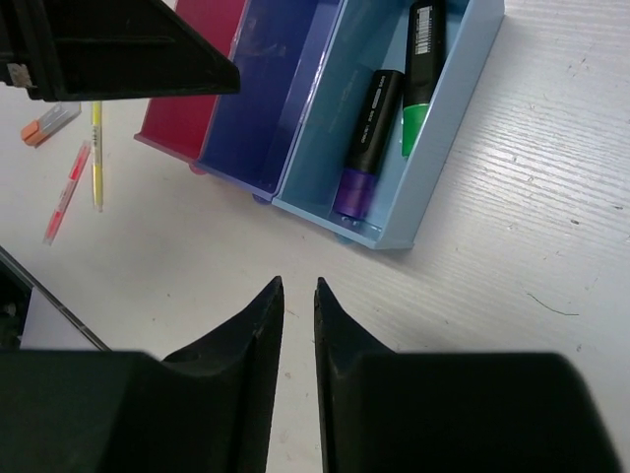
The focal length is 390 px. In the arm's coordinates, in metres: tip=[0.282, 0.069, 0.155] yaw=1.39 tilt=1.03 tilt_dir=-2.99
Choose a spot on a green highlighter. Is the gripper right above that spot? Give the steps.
Green highlighter: pixel (427, 14)
Going straight down, the gripper lands at: (404, 275)
Gap right in the picture ~ 0.024 m
Gap up in the picture ~ 0.173 m
Picture right, in the arm's axes = (cos(yaw), sin(yaw)) = (cos(1.39), sin(1.39)) = (0.180, 0.984)
Picture up, in the arm's axes = (-sin(yaw), cos(yaw)) = (-0.984, 0.180)
Move = gap right * picture right + gap up * picture up = 0.024 * (0.180, 0.984) + 0.173 * (-0.984, 0.180) = (-0.166, 0.055) m
Goal = tip + move = (0.282, 0.069) + (-0.166, 0.055) = (0.116, 0.124) m
Distance to move = sqrt((-0.166)**2 + 0.055**2) = 0.175 m
Lined up (within 0.02 m)? 0.175 >= 0.02, so no
